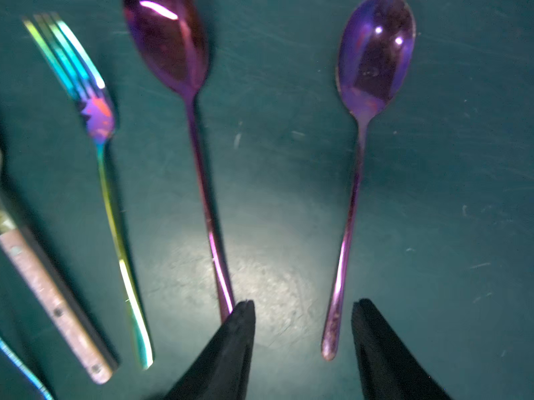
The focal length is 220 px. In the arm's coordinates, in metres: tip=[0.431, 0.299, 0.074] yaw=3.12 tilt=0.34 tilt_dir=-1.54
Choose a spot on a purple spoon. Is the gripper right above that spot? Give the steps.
Purple spoon: pixel (378, 39)
Going straight down, the gripper lands at: (308, 259)
Error right in the image: about 0.034 m
Error up in the image: about 0.119 m
Image right, in the arm's axes = (cos(yaw), sin(yaw)) = (cos(3.12), sin(3.12)) = (-1.000, 0.022)
Image up, in the arm's axes = (-sin(yaw), cos(yaw)) = (-0.022, -1.000)
Move = error right * image right + error up * image up = 0.034 * (-1.000, 0.022) + 0.119 * (-0.022, -1.000) = (-0.037, -0.118) m
Goal = tip + move = (0.431, 0.299) + (-0.037, -0.118) = (0.394, 0.181) m
Distance to move = sqrt((-0.037)^2 + (-0.118)^2) = 0.124 m
Lined up (within 0.02 m)? 0.124 >= 0.02, so no
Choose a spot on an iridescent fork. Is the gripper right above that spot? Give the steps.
Iridescent fork: pixel (69, 60)
Going straight down, the gripper lands at: (308, 259)
Error right in the image: about -0.141 m
Error up in the image: about 0.116 m
Image right, in the arm's axes = (cos(yaw), sin(yaw)) = (cos(3.12), sin(3.12)) = (-1.000, 0.022)
Image up, in the arm's axes = (-sin(yaw), cos(yaw)) = (-0.022, -1.000)
Move = error right * image right + error up * image up = -0.141 * (-1.000, 0.022) + 0.116 * (-0.022, -1.000) = (0.138, -0.119) m
Goal = tip + move = (0.431, 0.299) + (0.138, -0.119) = (0.569, 0.180) m
Distance to move = sqrt(0.138^2 + (-0.119)^2) = 0.182 m
Lined up (within 0.02 m)? 0.182 >= 0.02, so no
